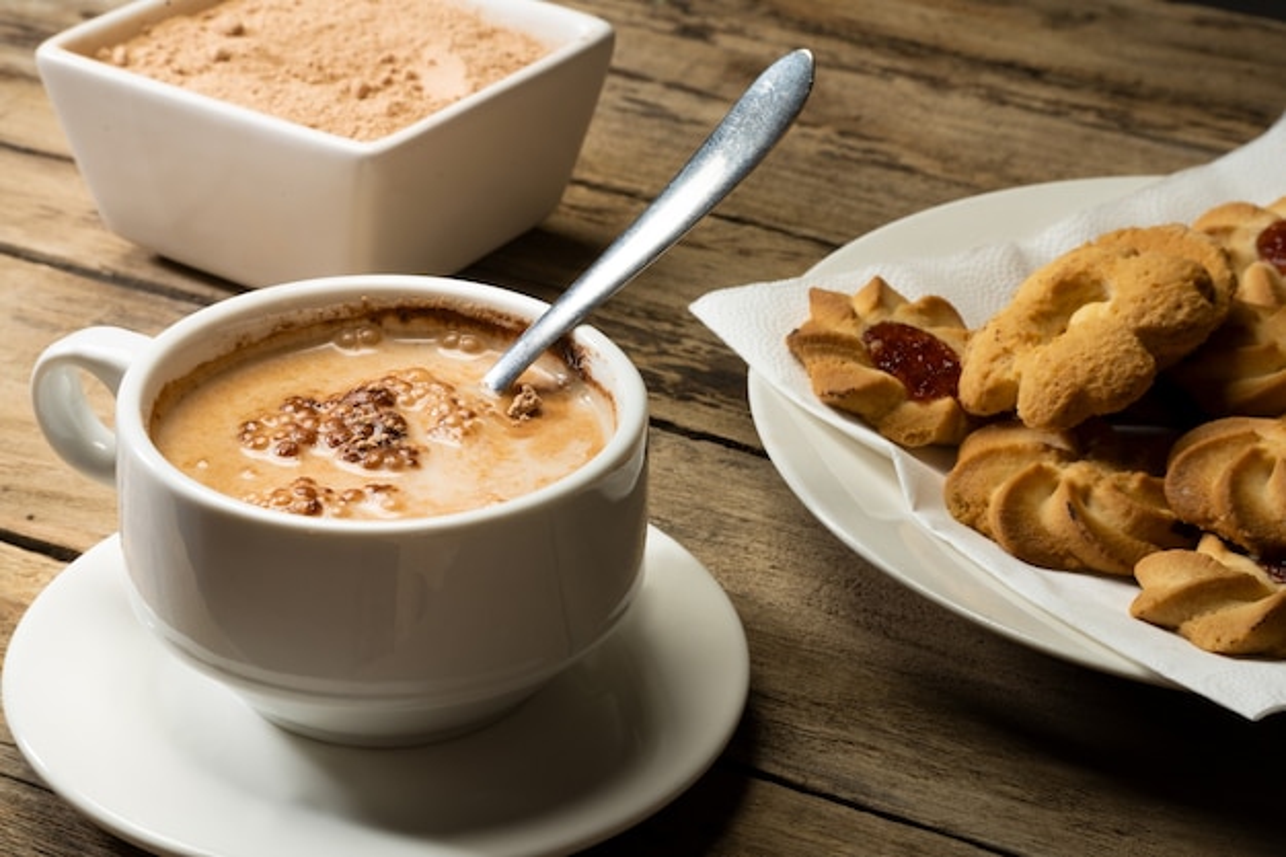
the jam-filled cookie seen at <886, 360>/the white coffee cup closer to camera:
white coffee cup
distance camera to the metal spoon (centimeters):
49.5
range to the swirl shaped cookie seen at <1098, 327> (centimeters):
52.6
the swirl shaped cookie seen at <1098, 327> → the white coffee cup seen at <358, 578> length (centimeters):
17.4
foreground pick, the spot at <888, 358> vs the spot at <103, 648>:
spot at <103, 648>
